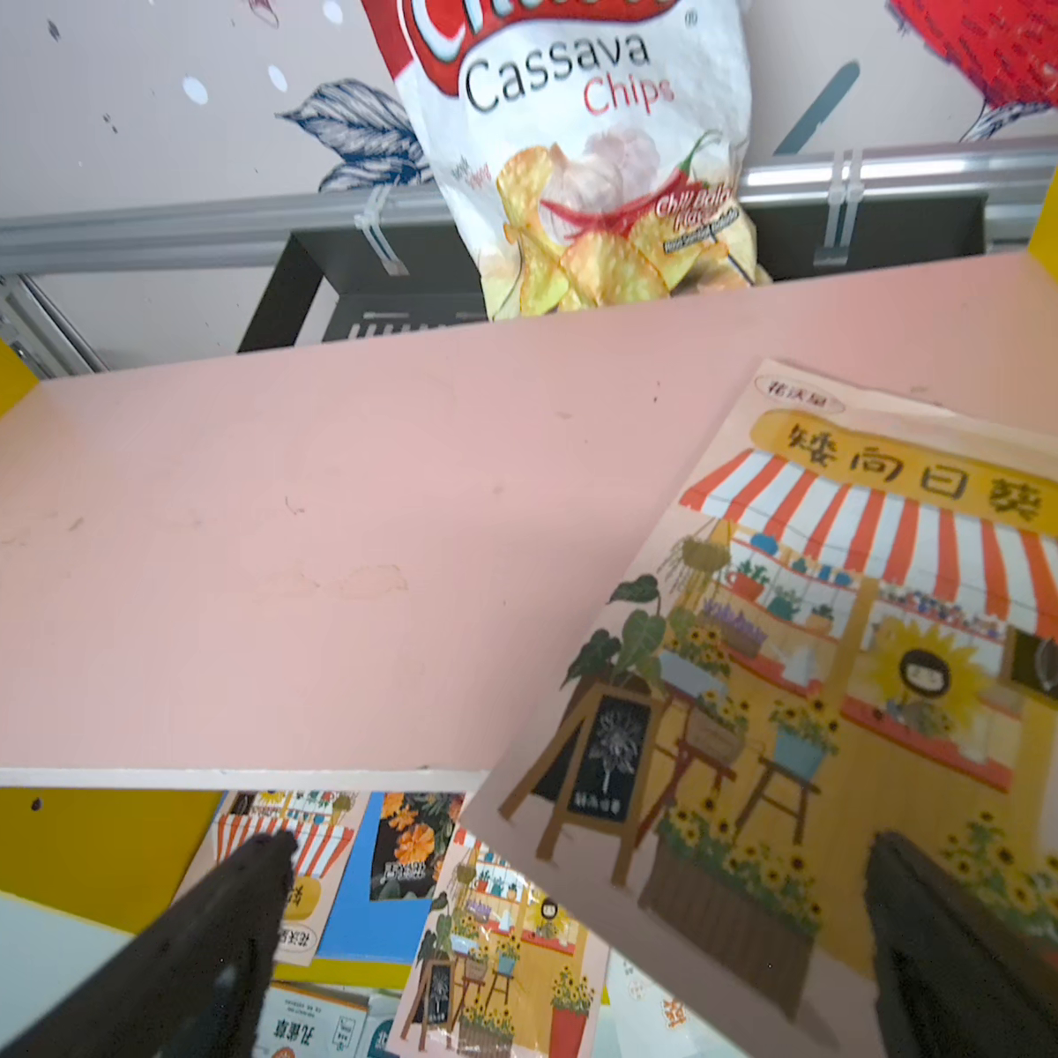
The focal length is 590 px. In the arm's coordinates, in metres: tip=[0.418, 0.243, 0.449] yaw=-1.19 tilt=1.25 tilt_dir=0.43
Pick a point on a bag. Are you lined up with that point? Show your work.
Bag: at (575, 104)
Spot straight below the gripper: (592, 914)
Error right in the picture ~ 0.004 m
Error up in the picture ~ 0.272 m
Picture right, in the arm's axes = (cos(yaw), sin(yaw)) = (cos(-1.19), sin(-1.19)) = (0.372, -0.928)
Picture up, in the arm's axes = (-sin(yaw), cos(yaw)) = (0.928, 0.372)
Move = error right * picture right + error up * picture up = 0.004 * (0.372, -0.928) + 0.272 * (0.928, 0.372) = (0.254, 0.097) m
Target = tip + move = (0.418, 0.243) + (0.254, 0.097) = (0.672, 0.340) m
Distance to move = sqrt(0.254**2 + 0.097**2) = 0.272 m
Lined up (within 0.02 m)? 0.272 >= 0.02, so no
